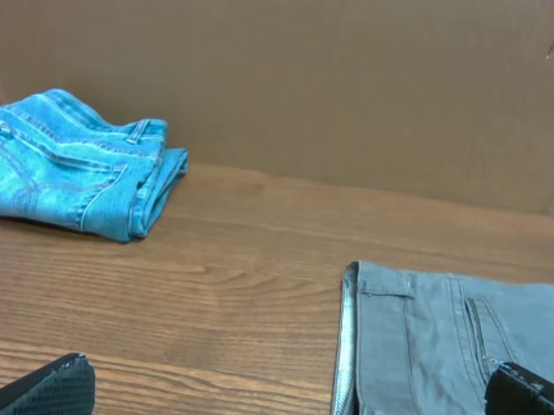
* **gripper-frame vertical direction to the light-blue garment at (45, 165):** down
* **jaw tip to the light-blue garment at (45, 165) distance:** 0.448 meters
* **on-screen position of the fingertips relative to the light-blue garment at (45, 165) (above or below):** below
